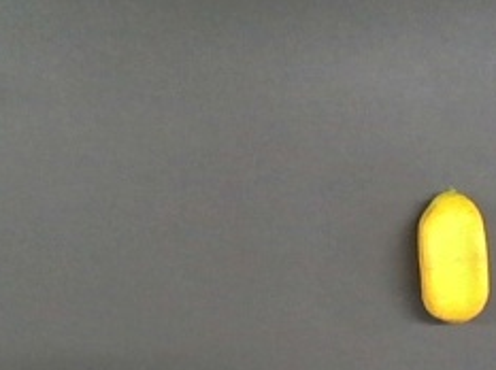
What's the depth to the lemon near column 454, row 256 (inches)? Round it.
21 in.
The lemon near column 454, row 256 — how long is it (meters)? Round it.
0.09 m.
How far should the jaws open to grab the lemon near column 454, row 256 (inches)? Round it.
2 in.
